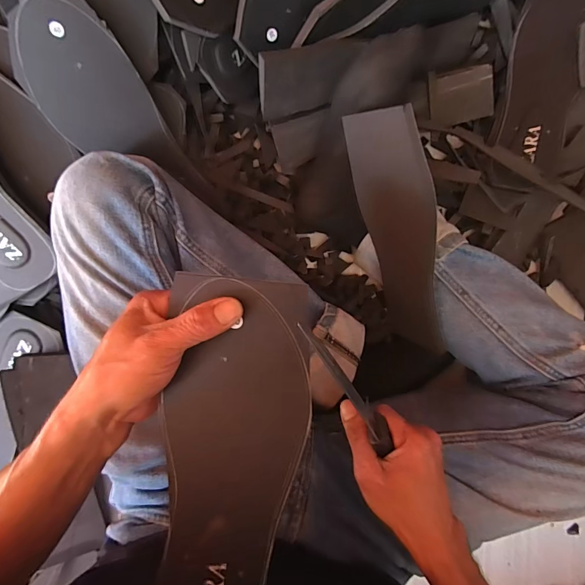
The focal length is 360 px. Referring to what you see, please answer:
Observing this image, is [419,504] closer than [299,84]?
Yes

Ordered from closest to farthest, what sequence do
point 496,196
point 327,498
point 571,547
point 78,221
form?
point 78,221 → point 327,498 → point 496,196 → point 571,547

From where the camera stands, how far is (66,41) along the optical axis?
317mm

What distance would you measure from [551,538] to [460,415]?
0.37 m

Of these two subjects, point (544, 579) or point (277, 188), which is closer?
point (277, 188)

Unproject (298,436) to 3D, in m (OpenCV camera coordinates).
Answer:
(0.004, 0.092, 0.232)

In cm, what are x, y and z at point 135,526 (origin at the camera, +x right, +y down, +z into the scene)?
(-15.3, 22.9, 35.5)

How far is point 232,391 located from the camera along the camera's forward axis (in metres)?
0.24

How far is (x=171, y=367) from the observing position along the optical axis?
22.7 cm

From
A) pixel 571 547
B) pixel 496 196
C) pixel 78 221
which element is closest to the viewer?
pixel 78 221

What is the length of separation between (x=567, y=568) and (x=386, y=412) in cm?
53.8

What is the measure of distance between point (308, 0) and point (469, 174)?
0.24 m

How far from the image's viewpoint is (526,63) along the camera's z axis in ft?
1.37

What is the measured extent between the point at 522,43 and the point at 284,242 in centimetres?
35.4

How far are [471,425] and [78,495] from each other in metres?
0.36

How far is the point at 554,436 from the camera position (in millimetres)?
347

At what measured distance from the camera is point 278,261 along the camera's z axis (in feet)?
1.38

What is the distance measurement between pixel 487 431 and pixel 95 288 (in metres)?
0.40

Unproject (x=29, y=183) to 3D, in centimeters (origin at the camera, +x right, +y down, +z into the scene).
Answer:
(-26.8, -11.1, 36.8)

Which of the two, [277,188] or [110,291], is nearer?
[110,291]

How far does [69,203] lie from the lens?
0.31 meters

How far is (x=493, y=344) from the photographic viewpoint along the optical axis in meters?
0.38

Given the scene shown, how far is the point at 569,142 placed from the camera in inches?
17.35
